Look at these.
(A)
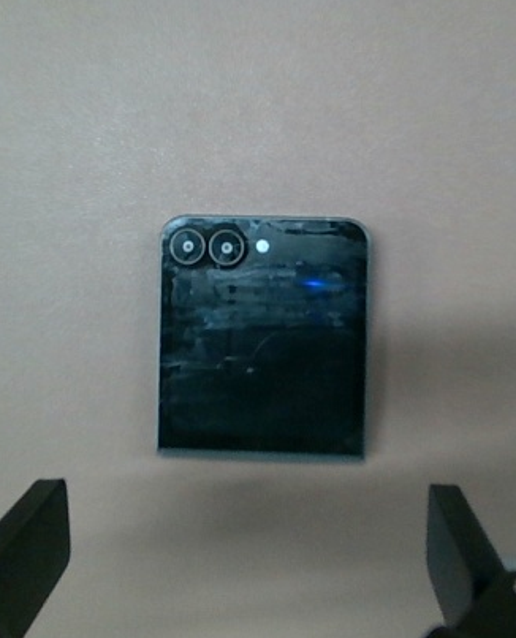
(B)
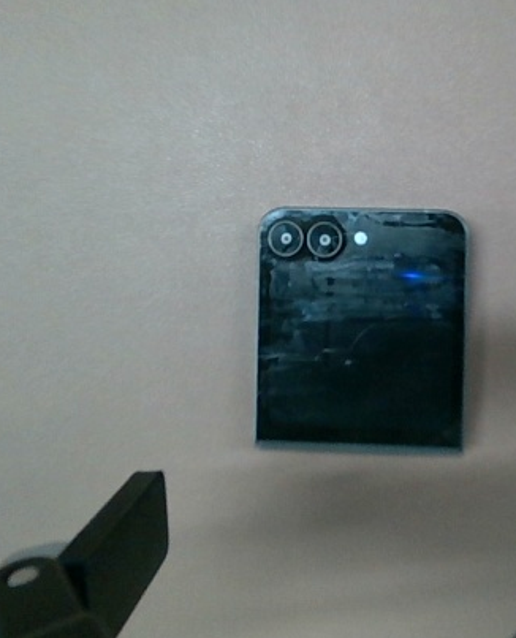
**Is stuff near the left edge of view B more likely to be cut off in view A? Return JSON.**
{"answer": "yes"}

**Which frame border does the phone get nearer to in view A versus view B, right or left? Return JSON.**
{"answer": "left"}

